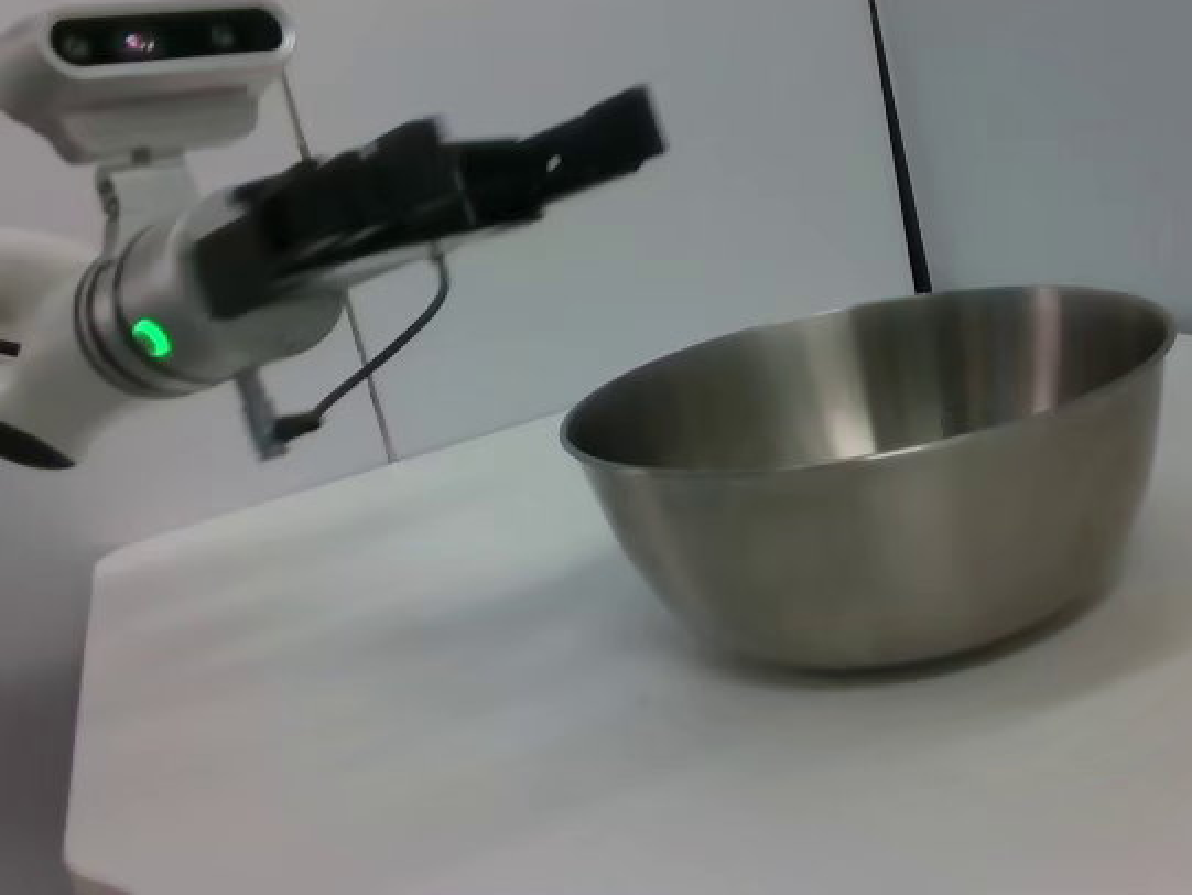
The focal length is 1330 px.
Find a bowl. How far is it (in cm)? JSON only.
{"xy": [897, 481], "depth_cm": 39.7}
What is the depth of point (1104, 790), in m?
0.36
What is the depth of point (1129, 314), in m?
0.50
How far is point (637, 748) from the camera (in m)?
0.44
